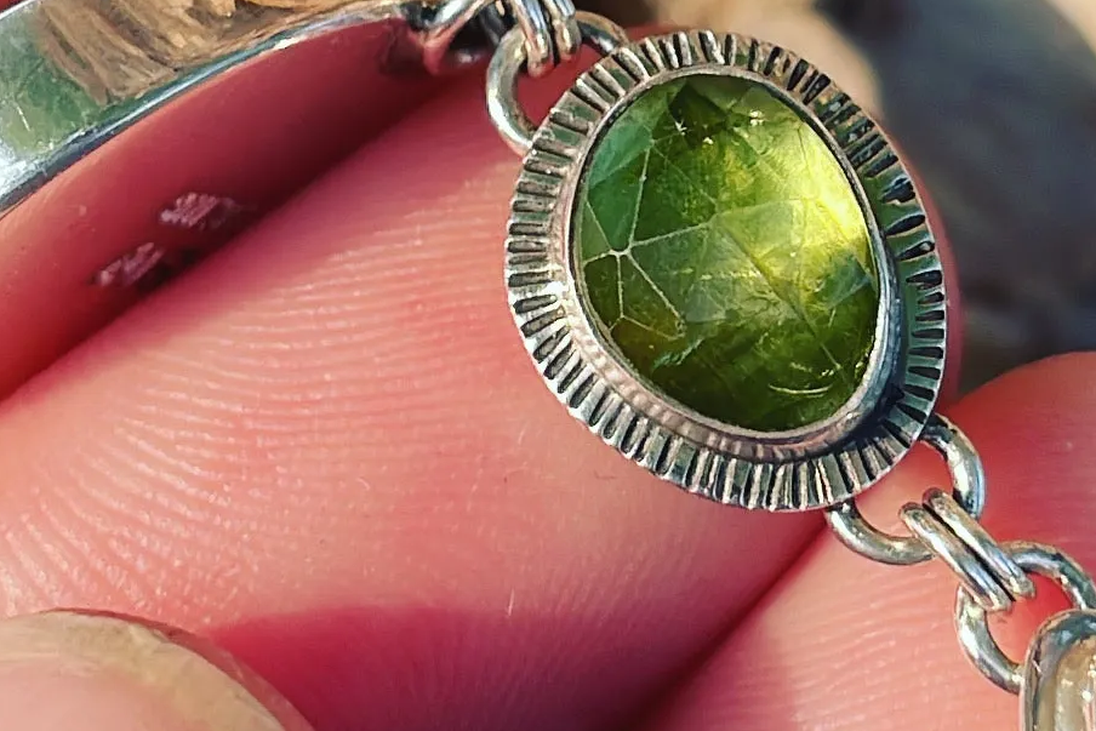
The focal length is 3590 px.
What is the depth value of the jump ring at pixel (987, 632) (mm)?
Seen from the camera, the jump ring at pixel (987, 632) lies at a depth of 106 mm.

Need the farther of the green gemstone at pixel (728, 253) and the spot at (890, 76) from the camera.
Comparing the spot at (890, 76) and the green gemstone at pixel (728, 253), the more distant object is the spot at (890, 76).

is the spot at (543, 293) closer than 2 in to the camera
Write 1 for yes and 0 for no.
0

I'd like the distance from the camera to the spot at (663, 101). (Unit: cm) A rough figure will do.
The z-distance from the camera to the spot at (663, 101) is 11 cm.

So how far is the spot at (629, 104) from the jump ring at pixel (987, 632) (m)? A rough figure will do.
Taking depth into account, the spot at (629, 104) and the jump ring at pixel (987, 632) are 0.02 m apart.

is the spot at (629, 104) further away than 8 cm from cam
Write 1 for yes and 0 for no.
1

